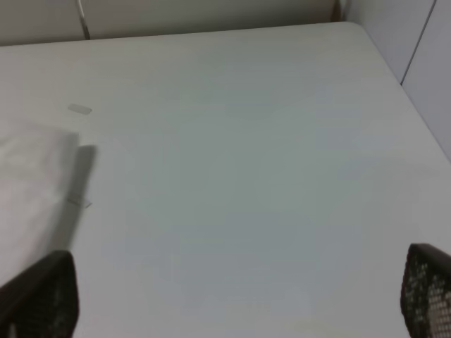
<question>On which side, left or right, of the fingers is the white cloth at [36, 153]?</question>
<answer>left</answer>
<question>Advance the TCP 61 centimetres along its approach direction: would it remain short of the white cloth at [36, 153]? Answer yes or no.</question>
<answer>no</answer>
